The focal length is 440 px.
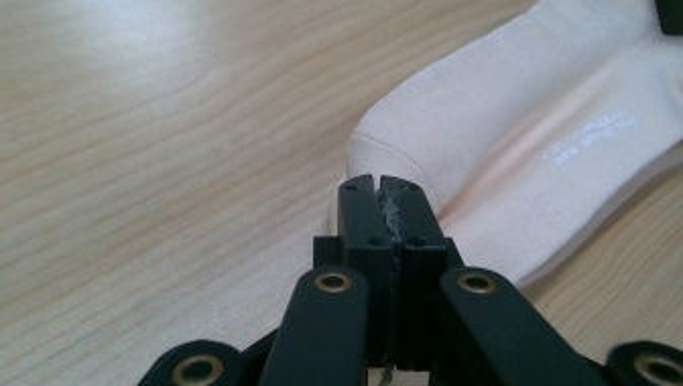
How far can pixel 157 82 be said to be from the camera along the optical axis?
0.166 m

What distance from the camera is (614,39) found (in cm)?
17.8

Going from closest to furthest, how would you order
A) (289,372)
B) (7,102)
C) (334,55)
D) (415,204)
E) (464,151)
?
(289,372) → (415,204) → (464,151) → (7,102) → (334,55)

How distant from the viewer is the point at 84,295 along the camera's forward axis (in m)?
0.120

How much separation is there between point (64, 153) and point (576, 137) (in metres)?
0.174

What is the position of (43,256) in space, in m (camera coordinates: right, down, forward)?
(-0.086, 0.018, 0.124)

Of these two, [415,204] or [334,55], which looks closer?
[415,204]

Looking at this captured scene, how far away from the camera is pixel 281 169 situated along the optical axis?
0.500 feet

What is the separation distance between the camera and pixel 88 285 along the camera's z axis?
12.2 cm

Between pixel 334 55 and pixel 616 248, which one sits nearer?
pixel 616 248

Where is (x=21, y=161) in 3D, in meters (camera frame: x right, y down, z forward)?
(-0.104, -0.010, 0.140)

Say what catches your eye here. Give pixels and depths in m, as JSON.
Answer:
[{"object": "cream sock", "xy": [553, 147], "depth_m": 0.150}]

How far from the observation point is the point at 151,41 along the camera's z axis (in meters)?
0.177

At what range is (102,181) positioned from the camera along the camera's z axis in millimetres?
140

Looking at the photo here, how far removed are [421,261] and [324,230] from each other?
0.212 feet

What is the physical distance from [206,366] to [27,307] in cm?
8.8

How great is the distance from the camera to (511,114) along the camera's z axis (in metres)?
0.148

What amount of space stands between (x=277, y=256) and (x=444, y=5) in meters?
0.156
